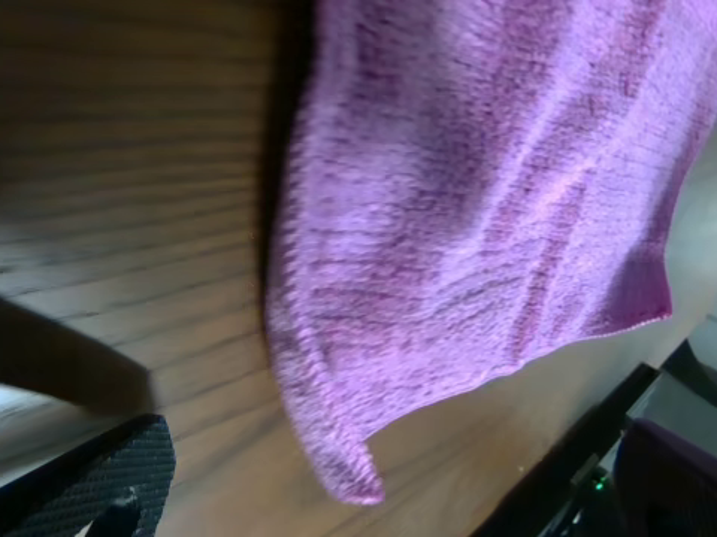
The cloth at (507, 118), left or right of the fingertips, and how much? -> 3.3 centimetres to the right
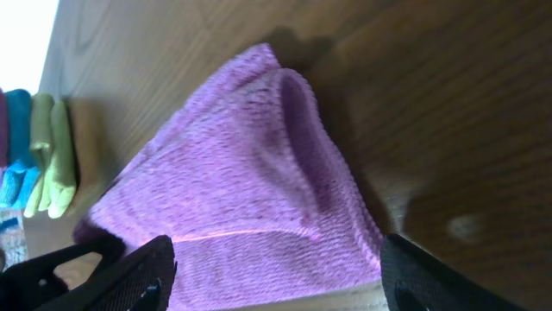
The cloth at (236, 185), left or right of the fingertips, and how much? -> 1.7 centimetres to the left
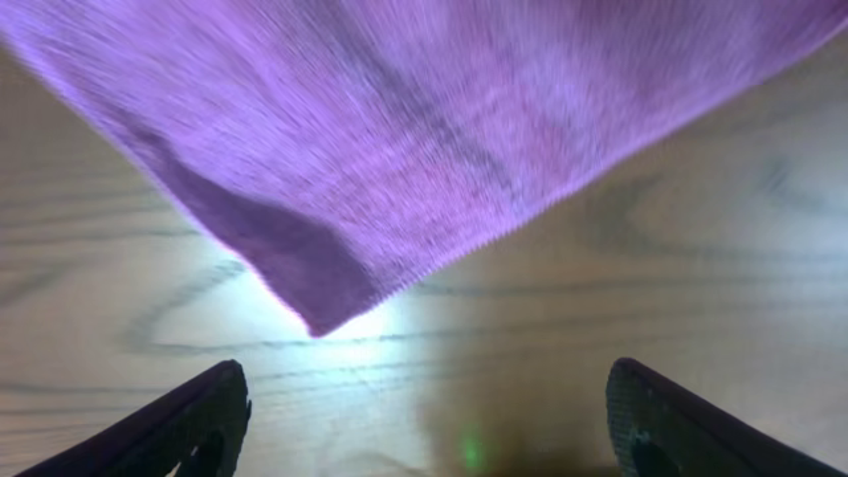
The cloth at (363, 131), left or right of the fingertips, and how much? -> 2.4 centimetres to the left
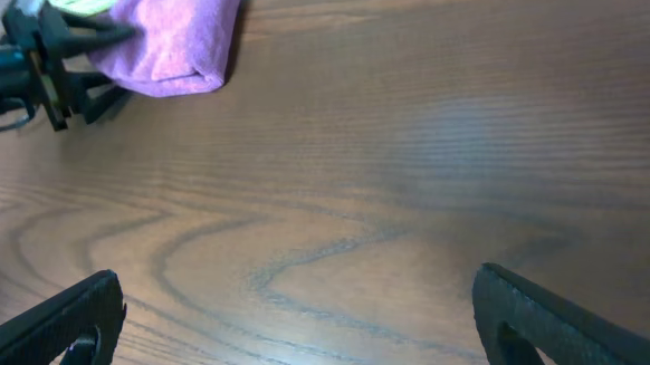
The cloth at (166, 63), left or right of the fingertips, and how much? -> 11.4 centimetres to the left
